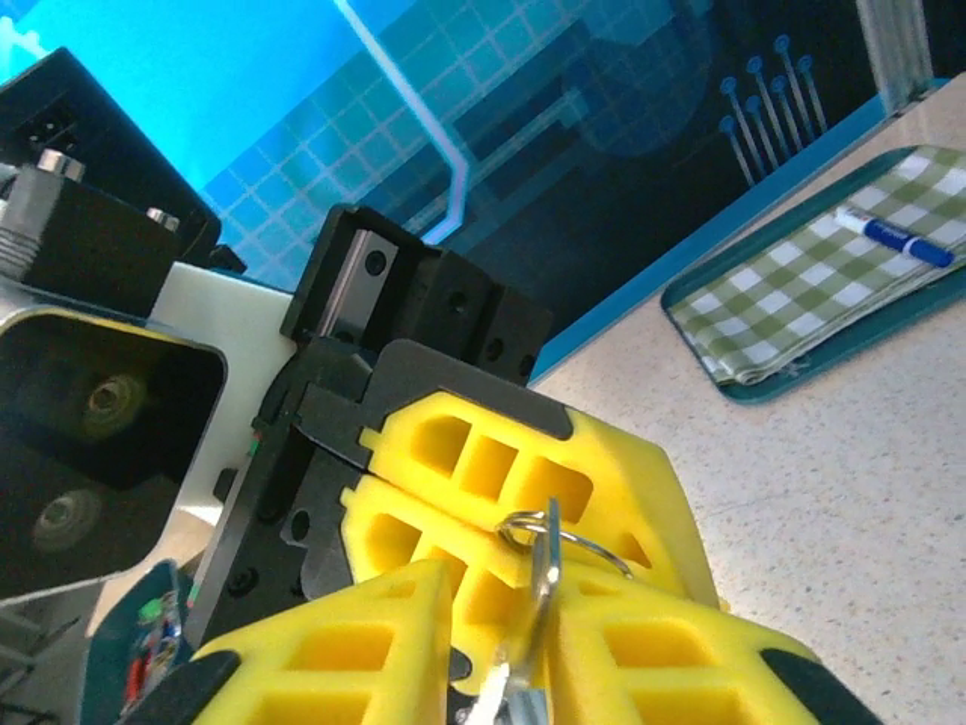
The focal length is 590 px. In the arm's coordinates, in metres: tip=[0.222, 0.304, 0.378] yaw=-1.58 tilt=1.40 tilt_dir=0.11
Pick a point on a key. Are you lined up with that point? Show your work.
Key: pixel (545, 568)
Going straight down, the gripper lands at: (508, 600)
Error right in the picture ≈ 0.013 m
Error up in the picture ≈ -0.006 m (measured parallel to the ground, though from here the point appears above the landing spot)
Picture right, in the arm's axes = (cos(yaw), sin(yaw)) = (cos(-1.58), sin(-1.58)) = (-0.009, -1.000)
Picture up, in the arm's axes = (-sin(yaw), cos(yaw)) = (1.000, -0.009)
Move = error right × picture right + error up × picture up = 0.013 × (-0.009, -1.000) + (-0.006) × (1.000, -0.009) = (-0.006, -0.013) m
Goal = tip + move = (0.222, 0.304) + (-0.006, -0.013) = (0.216, 0.291) m
Distance to move = √((-0.006)² + (-0.013)²) = 0.014 m
Lined up (within 0.02 m)? 0.014 < 0.02, so yes
